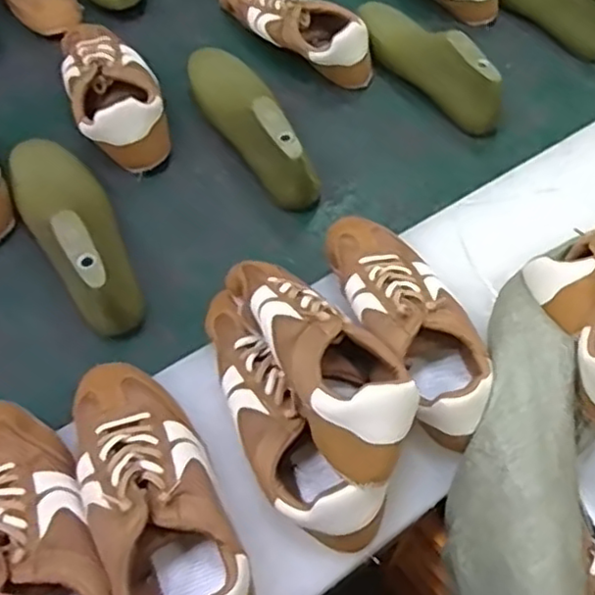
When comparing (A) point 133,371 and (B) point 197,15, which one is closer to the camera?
(A) point 133,371

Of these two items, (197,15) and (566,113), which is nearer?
(566,113)

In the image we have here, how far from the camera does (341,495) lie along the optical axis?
1.628 ft

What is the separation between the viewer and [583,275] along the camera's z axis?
0.566 m

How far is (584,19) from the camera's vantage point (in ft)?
2.897

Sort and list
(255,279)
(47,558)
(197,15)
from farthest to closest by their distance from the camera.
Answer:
(197,15), (255,279), (47,558)

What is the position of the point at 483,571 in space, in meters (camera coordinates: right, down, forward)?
(0.154, 0.225, 0.530)

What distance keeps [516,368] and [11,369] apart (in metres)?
0.480

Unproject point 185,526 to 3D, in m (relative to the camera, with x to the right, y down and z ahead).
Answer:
(-0.078, 0.167, 0.501)

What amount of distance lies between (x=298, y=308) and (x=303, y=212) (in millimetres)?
268

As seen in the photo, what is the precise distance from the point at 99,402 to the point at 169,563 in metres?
0.141

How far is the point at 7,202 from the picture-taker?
75.3cm

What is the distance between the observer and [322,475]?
57.8cm

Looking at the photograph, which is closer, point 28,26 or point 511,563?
point 511,563

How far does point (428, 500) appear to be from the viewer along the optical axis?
56.1cm

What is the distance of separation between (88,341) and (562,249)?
48.5 cm

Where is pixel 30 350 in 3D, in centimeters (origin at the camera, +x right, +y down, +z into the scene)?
(-25.4, 5.1, 69.1)

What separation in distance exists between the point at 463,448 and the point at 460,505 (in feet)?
0.159

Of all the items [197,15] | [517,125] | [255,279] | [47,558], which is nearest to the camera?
[47,558]

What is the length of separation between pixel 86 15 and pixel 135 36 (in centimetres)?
8.1

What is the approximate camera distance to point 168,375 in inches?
24.92

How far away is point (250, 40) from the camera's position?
0.966 m

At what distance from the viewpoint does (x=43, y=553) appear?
503mm
